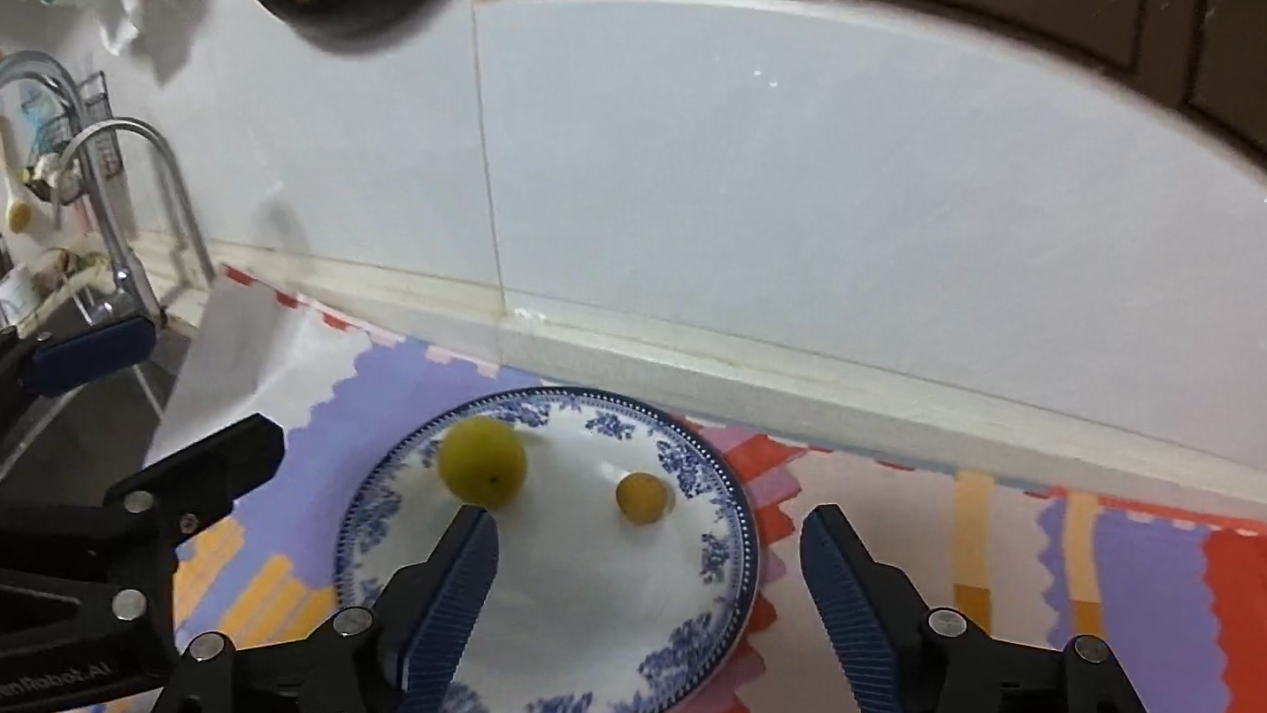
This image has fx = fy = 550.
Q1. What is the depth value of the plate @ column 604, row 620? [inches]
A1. 9.3 in

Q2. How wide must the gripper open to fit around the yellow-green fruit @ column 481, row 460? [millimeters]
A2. 48 mm

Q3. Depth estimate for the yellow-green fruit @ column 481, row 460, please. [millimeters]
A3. 263 mm

